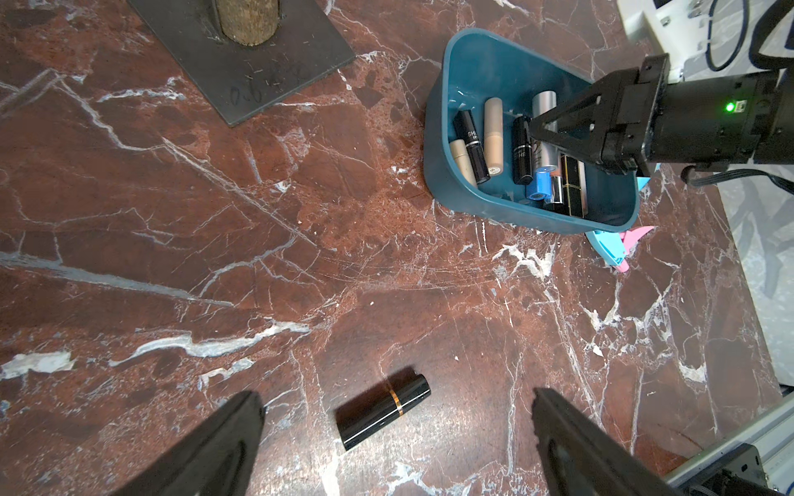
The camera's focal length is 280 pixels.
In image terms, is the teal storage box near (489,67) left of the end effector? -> no
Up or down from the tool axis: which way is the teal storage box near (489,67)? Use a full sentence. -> To aim directly at the teal storage box near (489,67), the end effector must shift, in its own frame, up.
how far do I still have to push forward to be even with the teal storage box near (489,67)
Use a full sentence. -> The gripper's remaining advance to be level with the teal storage box near (489,67) is 28.5 centimeters.
